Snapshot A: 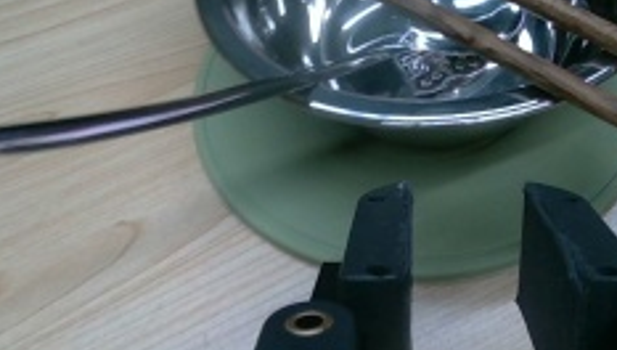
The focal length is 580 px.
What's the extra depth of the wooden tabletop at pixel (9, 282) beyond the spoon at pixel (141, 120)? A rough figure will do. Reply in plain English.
8 centimeters, approximately.

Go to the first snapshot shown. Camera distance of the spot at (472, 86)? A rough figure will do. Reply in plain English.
About 19 centimeters.

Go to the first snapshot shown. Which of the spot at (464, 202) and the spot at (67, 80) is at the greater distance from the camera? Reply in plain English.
The spot at (67, 80) is the farther one.

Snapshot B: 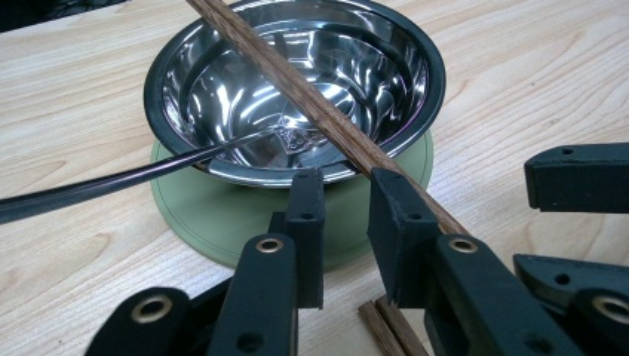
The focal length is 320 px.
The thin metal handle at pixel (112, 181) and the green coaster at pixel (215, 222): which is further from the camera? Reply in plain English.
The green coaster is further away.

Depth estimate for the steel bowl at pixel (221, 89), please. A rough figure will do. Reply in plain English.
18 centimeters or so.

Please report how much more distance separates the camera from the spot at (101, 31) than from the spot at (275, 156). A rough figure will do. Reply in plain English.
Around 10 centimeters deeper.

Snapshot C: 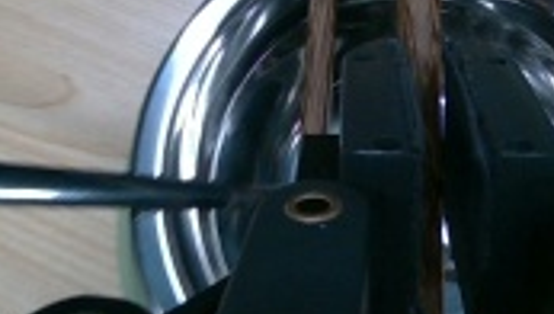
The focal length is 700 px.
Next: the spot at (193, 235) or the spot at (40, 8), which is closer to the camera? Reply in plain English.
The spot at (193, 235), it seems.

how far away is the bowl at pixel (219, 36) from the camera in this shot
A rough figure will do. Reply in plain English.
It's roughly 17 centimeters from the lens.

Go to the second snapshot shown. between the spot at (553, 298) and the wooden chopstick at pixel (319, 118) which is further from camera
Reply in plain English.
The wooden chopstick at pixel (319, 118) is the farther one.

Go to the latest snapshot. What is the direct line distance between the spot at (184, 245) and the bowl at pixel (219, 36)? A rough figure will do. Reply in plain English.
~5 centimeters

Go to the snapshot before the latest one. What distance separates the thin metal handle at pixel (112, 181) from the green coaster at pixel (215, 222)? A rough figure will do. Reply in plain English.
Around 7 centimeters, point to point.

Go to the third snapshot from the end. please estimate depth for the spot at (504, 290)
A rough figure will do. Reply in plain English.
About 15 centimeters from the camera.

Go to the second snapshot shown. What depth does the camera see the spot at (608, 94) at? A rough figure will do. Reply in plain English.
Estimated at 21 centimeters.

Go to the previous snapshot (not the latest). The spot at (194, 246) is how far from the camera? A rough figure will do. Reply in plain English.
Roughly 15 centimeters.

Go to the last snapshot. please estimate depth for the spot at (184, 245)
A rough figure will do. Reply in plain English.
That's 15 centimeters.

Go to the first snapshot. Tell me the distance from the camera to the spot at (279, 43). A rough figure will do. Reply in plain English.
Somewhere near 18 centimeters.

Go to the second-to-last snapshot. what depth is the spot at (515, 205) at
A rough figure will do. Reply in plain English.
It's roughly 16 centimeters from the lens.

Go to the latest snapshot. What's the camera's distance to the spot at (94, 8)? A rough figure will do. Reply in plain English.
That's 23 centimeters.

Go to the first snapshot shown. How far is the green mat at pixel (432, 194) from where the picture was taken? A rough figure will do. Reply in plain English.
Close to 17 centimeters.

